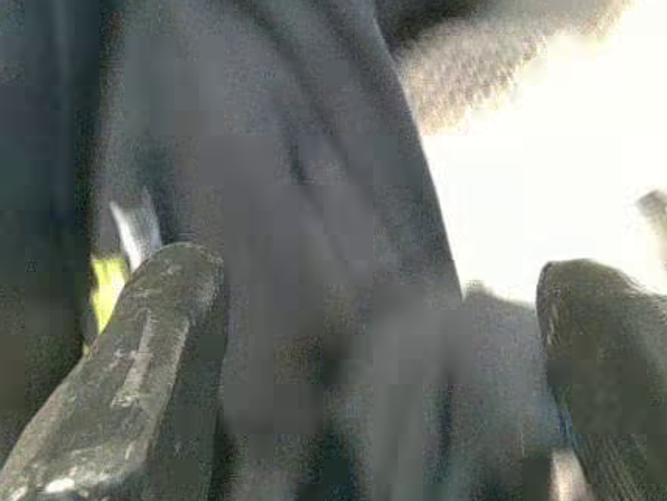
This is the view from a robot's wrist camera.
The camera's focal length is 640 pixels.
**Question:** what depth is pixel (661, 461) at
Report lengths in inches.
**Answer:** 2.7

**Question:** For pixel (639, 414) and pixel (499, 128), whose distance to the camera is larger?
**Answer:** pixel (499, 128)

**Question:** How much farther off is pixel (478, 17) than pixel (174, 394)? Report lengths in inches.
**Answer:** 8.8

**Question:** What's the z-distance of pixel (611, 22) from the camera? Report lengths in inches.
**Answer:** 10.3

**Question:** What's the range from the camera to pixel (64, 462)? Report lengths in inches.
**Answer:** 2.3

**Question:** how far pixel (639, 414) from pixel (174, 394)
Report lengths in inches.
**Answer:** 2.0

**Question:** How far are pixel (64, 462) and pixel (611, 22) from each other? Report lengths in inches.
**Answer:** 10.8

